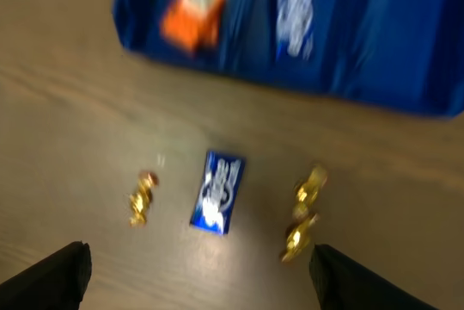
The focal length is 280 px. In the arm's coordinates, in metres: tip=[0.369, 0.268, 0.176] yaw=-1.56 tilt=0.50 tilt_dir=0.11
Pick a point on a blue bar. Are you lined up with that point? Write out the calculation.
Blue bar: at (218, 193)
Where the gripper would land: (215, 191)
Offset right in the image ≈ 0.003 m
Offset up in the image ≈ -0.001 m
Image right, in the arm's axes = (cos(yaw), sin(yaw)) = (cos(-1.56), sin(-1.56)) = (0.011, -1.000)
Image up, in the arm's axes = (-sin(yaw), cos(yaw)) = (1.000, 0.011)
Move = offset right · image right + offset up · image up = 0.003 · (0.011, -1.000) + (-0.001) · (1.000, 0.011) = (-0.001, -0.003) m
New position = tip + move = (0.369, 0.268) + (-0.001, -0.003) = (0.368, 0.265) m
Distance to move = √((-0.001)² + (-0.003)²) = 0.003 m
Lined up (within 0.02 m)? 0.003 < 0.02, so yes
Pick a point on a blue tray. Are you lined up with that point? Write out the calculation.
Blue tray: at (377, 77)
Where the gripper would land: (215, 191)
Offset right in the image ≈ 0.155 m
Offset up in the image ≈ 0.114 m
Image right, in the arm's axes = (cos(yaw), sin(yaw)) = (cos(-1.56), sin(-1.56)) = (0.011, -1.000)
Image up, in the arm's axes = (-sin(yaw), cos(yaw)) = (1.000, 0.011)
Move = offset right · image right + offset up · image up = 0.155 · (0.011, -1.000) + 0.114 · (1.000, 0.011) = (0.116, -0.154) m
New position = tip + move = (0.369, 0.268) + (0.116, -0.154) = (0.485, 0.114) m
Distance to move = √(0.116² + (-0.154)²) = 0.193 m
Lined up (within 0.02 m)? 0.193 ≥ 0.02, so no
